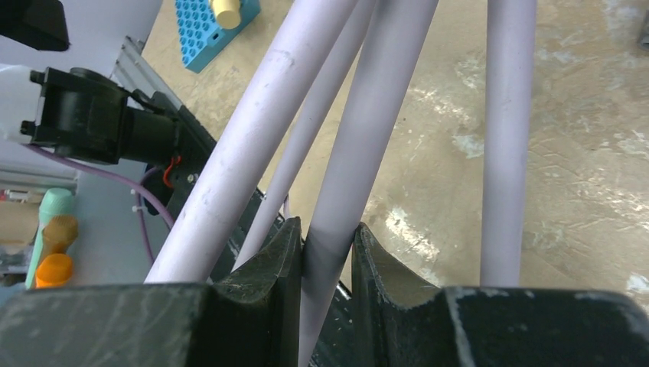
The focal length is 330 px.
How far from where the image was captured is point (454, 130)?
0.227 metres

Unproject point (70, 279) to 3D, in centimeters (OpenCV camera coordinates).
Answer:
(-45.9, 16.1, 57.8)

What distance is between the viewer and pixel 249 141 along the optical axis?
0.259ft

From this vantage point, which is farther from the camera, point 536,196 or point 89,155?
point 89,155

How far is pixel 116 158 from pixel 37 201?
2.528 ft

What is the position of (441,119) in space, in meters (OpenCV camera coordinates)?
(0.078, -0.048, 0.234)

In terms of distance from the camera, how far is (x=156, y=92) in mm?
480

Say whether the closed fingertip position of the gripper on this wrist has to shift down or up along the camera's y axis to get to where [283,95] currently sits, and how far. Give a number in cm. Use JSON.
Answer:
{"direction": "up", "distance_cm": 4.8}

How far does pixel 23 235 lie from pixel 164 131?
79.6 cm

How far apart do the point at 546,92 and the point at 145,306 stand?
9.11 inches

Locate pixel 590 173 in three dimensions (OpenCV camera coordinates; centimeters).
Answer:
(14.2, -0.8, 18.0)

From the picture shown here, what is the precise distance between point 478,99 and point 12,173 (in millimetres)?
734

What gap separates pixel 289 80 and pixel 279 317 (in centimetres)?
5.5

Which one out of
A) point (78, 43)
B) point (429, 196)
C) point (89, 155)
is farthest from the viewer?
point (78, 43)

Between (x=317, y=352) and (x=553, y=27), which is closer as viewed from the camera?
(x=553, y=27)

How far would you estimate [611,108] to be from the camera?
178 mm

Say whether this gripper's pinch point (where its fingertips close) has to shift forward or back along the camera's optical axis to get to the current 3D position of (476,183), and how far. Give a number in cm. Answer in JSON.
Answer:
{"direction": "forward", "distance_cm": 6.6}

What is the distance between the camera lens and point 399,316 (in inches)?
1.87

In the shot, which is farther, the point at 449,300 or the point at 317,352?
the point at 317,352

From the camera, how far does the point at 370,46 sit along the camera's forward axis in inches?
4.08

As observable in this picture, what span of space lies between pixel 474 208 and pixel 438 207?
0.023 metres

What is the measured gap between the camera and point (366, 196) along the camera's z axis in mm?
121

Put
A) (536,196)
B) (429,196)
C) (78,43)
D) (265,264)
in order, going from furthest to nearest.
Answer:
(78,43) > (429,196) > (536,196) > (265,264)

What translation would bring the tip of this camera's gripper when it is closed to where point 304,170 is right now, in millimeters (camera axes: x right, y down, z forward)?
(-21, -42, 154)

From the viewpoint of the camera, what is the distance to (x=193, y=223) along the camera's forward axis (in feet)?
0.267

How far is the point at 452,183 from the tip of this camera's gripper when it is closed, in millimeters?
117

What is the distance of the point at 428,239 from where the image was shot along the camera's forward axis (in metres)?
0.228
